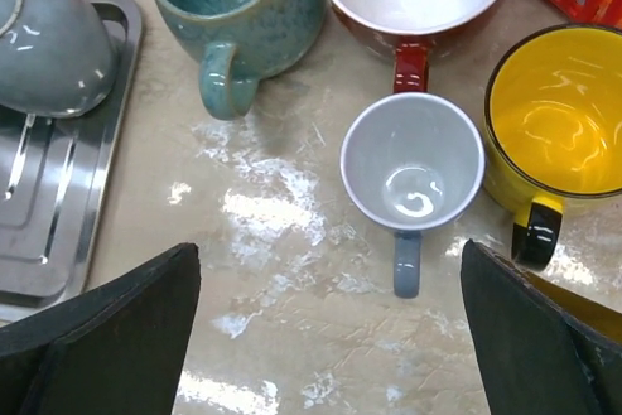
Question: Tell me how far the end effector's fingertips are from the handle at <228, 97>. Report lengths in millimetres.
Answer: Approx. 171 mm.

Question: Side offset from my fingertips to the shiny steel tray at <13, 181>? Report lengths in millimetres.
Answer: 246 mm to the left.

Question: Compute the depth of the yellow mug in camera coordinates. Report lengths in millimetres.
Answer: Approx. 288 mm.

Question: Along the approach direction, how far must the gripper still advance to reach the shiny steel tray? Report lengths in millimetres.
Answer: Approx. 169 mm.

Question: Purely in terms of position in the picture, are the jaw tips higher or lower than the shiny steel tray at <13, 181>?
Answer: Lower.

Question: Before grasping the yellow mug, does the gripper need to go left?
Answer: No.

